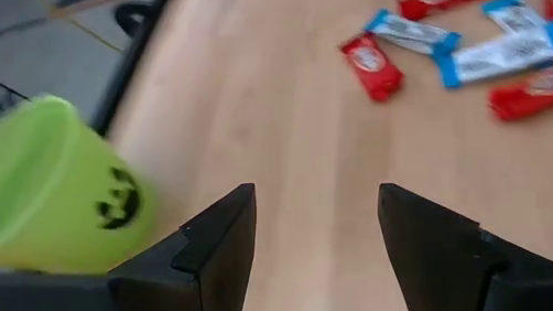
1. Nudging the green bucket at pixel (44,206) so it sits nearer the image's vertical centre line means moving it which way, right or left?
right
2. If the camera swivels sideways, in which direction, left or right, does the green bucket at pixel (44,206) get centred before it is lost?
left
